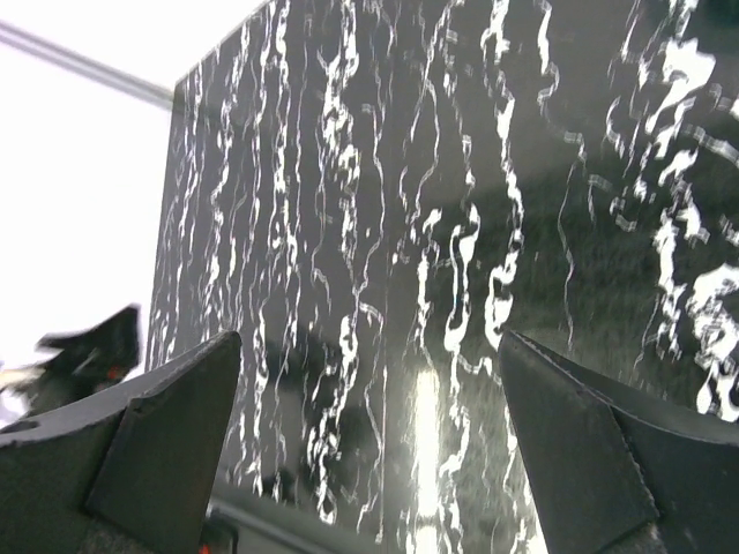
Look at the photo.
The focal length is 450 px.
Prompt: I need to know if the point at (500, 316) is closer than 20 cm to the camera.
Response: no

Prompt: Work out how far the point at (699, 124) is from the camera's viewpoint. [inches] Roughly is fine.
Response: Estimated at 11 in.

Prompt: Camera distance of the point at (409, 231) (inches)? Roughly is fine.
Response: The point at (409, 231) sits about 17 in away.

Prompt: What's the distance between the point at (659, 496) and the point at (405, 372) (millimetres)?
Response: That's roughly 345 mm.

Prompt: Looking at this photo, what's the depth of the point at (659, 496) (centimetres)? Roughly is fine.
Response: Around 7 cm.

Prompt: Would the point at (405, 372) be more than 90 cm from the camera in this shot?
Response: no

